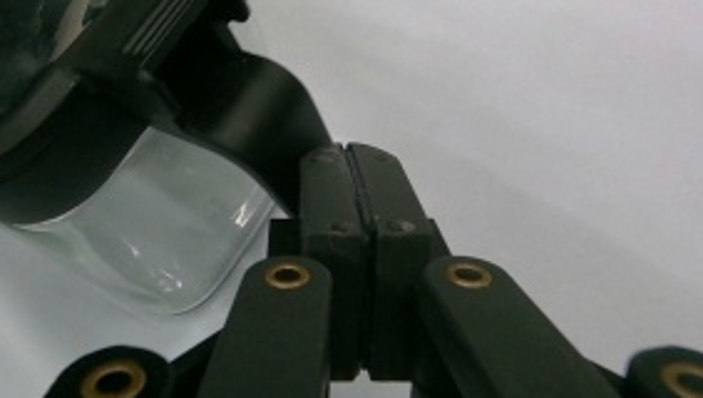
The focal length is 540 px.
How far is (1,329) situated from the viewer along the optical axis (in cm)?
15.7

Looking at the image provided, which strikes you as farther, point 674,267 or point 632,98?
point 632,98

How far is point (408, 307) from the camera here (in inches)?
3.13

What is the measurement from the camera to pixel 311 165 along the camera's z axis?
0.295 feet

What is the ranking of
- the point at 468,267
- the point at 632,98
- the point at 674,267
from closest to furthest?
the point at 468,267 → the point at 674,267 → the point at 632,98

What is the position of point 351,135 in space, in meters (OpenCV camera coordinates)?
(0.000, -0.020, 0.170)

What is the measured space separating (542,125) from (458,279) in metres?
0.10

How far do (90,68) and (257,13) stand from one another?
13.2 cm

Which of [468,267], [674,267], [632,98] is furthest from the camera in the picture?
[632,98]

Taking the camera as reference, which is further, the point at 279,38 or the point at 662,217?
the point at 279,38

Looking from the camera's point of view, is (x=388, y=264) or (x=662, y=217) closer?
(x=388, y=264)

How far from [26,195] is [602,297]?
0.13m

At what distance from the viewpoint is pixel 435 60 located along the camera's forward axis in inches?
6.96

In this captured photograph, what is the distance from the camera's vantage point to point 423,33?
0.602 ft

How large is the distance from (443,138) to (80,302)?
0.12 metres

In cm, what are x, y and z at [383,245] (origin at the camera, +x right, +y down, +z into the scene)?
(0.4, 0.6, 7.6)

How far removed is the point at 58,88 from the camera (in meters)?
0.08

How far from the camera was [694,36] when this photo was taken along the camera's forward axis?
0.542ft

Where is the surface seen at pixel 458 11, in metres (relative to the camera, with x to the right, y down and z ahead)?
(0.036, -0.065, 0.186)

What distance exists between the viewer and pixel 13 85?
8.4cm

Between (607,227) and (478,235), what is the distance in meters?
0.03

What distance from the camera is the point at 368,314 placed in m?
0.08
